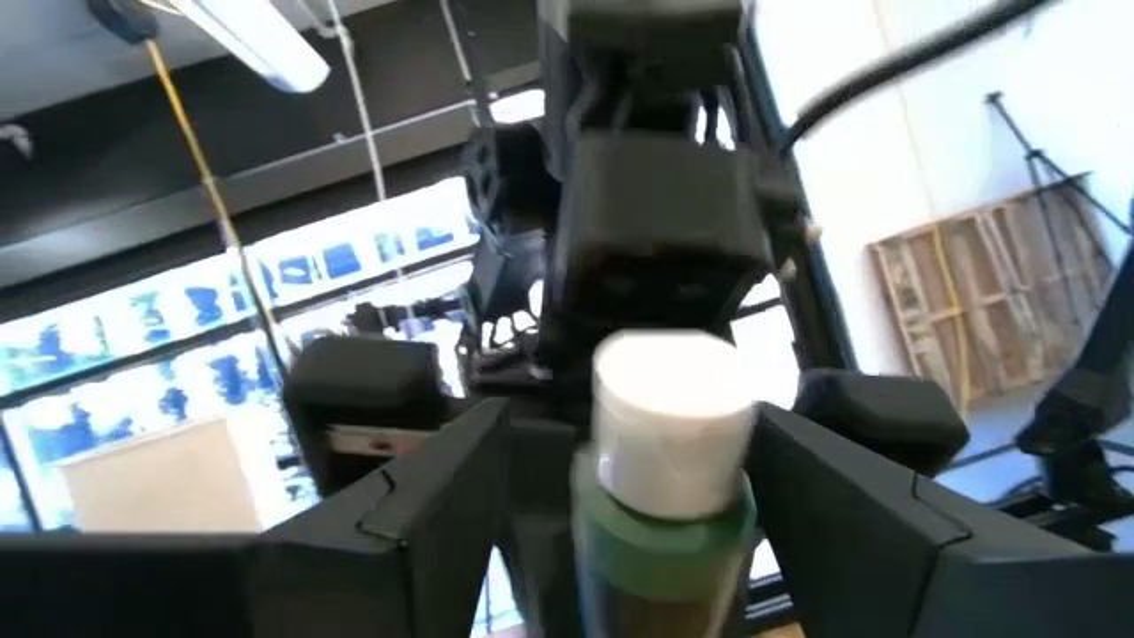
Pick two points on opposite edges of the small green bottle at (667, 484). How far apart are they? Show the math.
Actual size ~ 3.0 cm
Endpoints: (573, 484), (748, 484)
Size in the image = 748 - 573 = 175 px
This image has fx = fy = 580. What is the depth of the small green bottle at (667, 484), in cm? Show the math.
Distance = focal length * actual size / size in the image = 580 * 3.0 / 175 = 9.9 cm
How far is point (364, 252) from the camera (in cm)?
329.4
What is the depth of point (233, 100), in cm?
313.7
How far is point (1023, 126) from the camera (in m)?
3.133
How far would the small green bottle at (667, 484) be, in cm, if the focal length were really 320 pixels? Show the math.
Distance = focal length * actual size / size in the image = 320 * 3.0 / 175 = 5.5 cm
